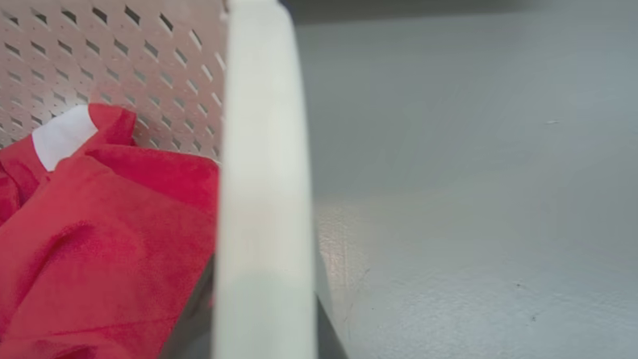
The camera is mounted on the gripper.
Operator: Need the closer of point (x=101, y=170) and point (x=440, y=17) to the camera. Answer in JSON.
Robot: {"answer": "point (x=101, y=170)"}
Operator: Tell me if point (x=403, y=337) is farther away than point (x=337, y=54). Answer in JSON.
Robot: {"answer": false}
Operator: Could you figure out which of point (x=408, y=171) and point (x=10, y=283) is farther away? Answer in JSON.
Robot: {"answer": "point (x=408, y=171)"}
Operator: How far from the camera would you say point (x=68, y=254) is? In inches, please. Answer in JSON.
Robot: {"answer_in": 4.5}
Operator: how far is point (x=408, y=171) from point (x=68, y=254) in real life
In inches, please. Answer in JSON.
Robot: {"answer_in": 6.7}
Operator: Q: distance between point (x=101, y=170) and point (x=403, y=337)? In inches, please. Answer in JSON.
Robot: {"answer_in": 6.1}
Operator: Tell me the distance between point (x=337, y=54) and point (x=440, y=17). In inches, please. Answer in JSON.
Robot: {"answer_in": 2.5}
